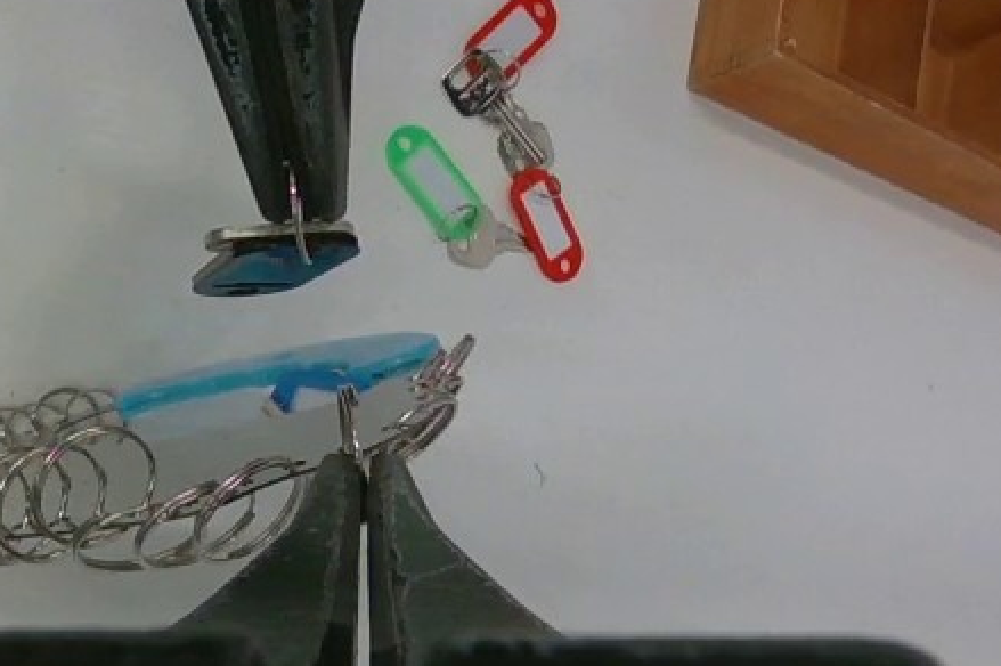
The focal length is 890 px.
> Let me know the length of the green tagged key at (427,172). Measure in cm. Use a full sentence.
The overall length of the green tagged key at (427,172) works out to 4.6 cm.
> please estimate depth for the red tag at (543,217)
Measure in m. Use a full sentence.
The camera sees the red tag at (543,217) at a depth of 0.357 m.
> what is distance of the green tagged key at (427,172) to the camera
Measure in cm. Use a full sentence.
From the viewpoint of this photo, the green tagged key at (427,172) is 33.7 cm away.
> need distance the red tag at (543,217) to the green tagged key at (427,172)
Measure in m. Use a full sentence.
The 3D distance between the red tag at (543,217) and the green tagged key at (427,172) comes to 0.053 m.
